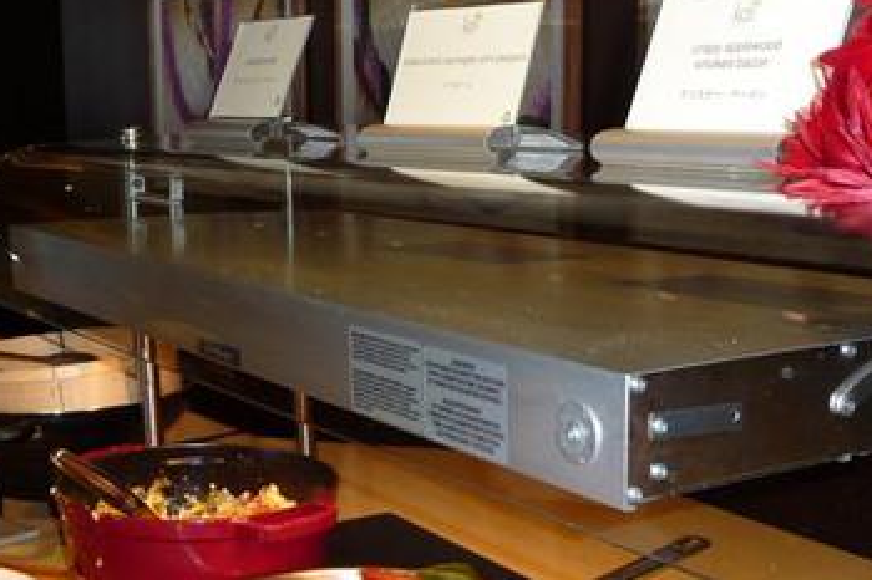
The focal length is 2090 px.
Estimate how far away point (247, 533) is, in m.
1.915
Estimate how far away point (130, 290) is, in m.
1.806
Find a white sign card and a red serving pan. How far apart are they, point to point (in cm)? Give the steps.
White sign card: at (738, 56), depth ≈ 151.1 cm
Red serving pan: at (188, 546), depth ≈ 189.5 cm
Difference in the image plane ≈ 60.2 cm
Depth difference = 189.5 - 151.1 = 38.4 cm
Straight-line distance = √(difference in the image plane² + depth difference²) = √(60.2² + 38.4²) = 71.4 cm
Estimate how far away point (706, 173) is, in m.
1.508
